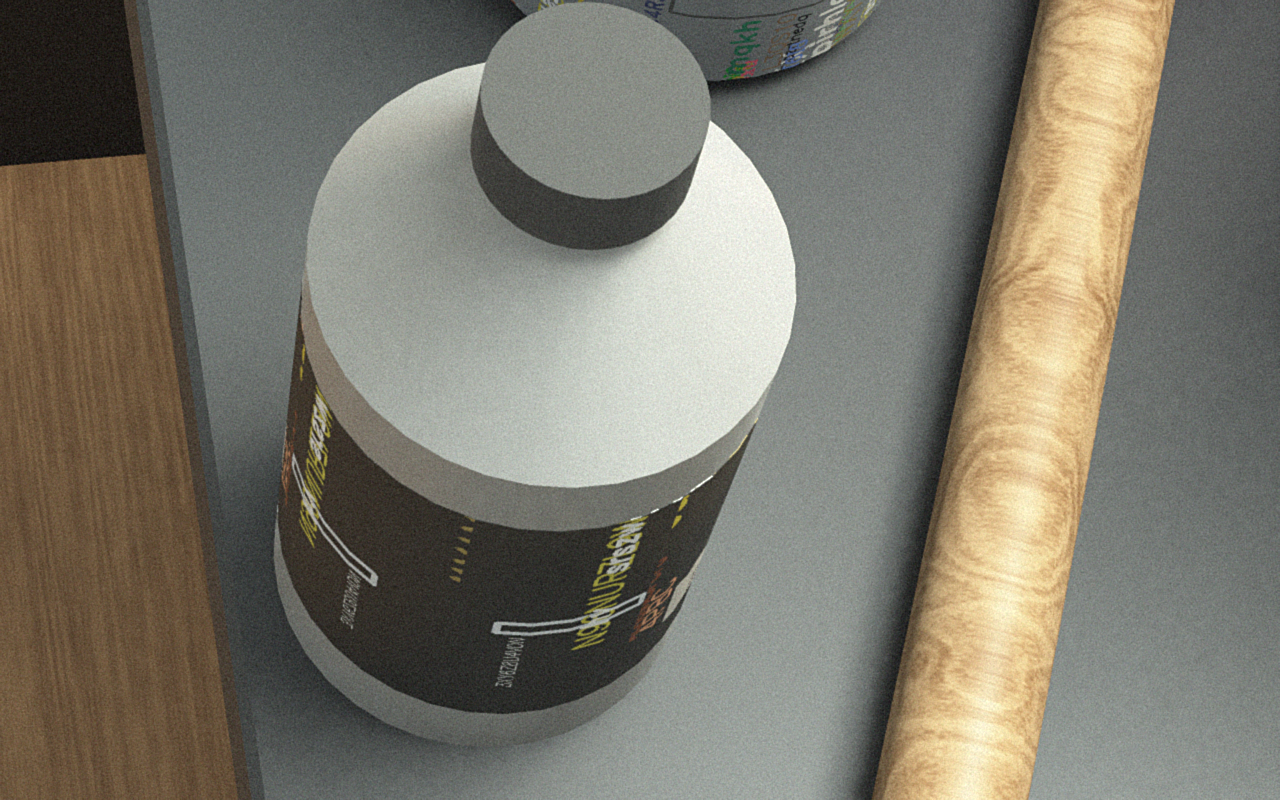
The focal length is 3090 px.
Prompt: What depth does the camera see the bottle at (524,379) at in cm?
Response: 41.3 centimetres

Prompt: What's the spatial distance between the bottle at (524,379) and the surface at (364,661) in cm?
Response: 9.3 centimetres

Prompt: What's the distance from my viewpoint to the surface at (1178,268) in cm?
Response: 57.0 centimetres

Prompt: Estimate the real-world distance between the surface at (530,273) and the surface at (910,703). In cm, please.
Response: 12.8 centimetres

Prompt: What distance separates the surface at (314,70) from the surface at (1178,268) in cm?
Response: 16.3 centimetres

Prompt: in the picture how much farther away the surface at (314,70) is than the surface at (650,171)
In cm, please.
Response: 16.7 centimetres

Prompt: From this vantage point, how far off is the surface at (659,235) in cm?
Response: 41.0 centimetres

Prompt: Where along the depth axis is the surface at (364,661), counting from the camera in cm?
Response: 49.0 centimetres

